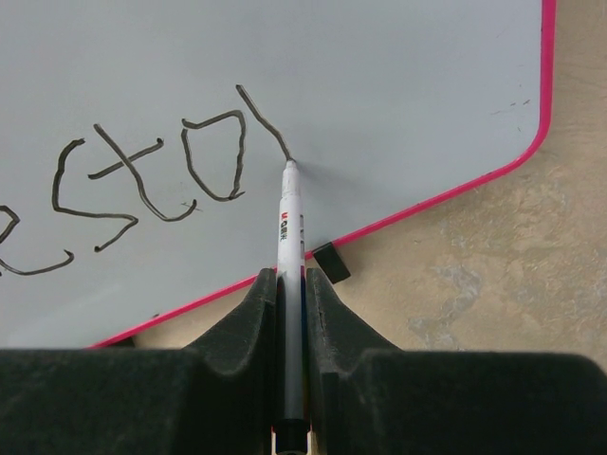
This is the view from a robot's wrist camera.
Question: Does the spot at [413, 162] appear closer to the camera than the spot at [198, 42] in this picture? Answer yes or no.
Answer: no

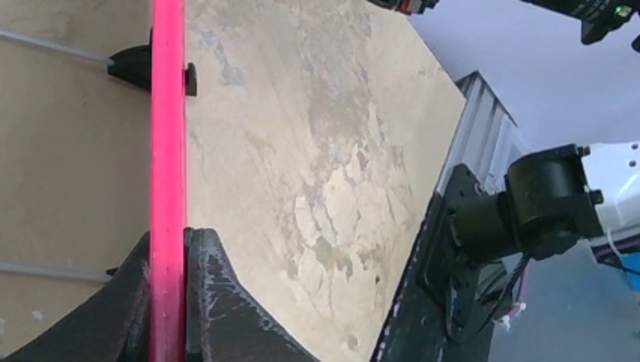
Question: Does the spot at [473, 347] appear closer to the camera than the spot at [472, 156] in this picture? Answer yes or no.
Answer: yes

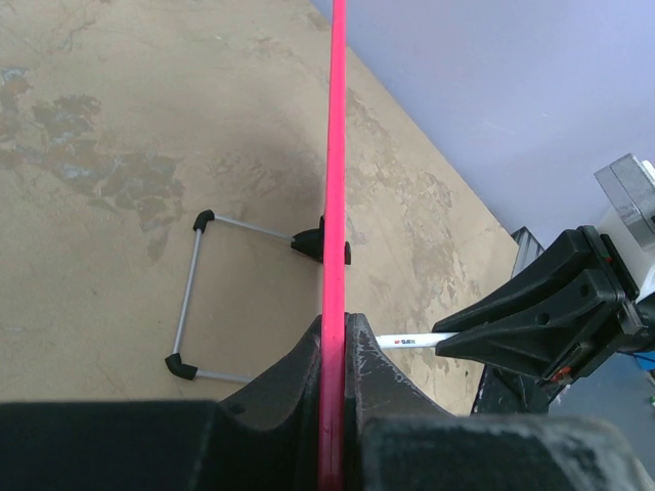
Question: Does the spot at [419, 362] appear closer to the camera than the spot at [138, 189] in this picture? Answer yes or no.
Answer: no

